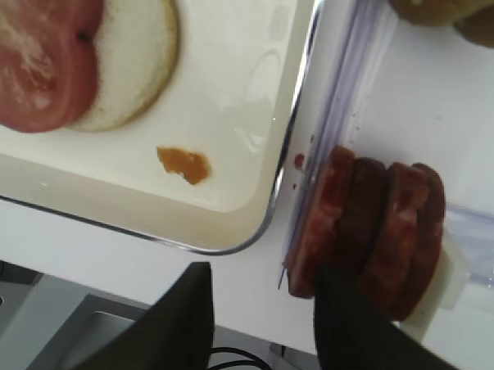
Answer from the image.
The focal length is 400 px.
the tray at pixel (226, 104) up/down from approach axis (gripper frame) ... up: 4.2cm
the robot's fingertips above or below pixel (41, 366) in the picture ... above
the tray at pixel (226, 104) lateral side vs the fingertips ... left
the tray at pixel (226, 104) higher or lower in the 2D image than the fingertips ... higher
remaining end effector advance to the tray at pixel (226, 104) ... 8.1cm
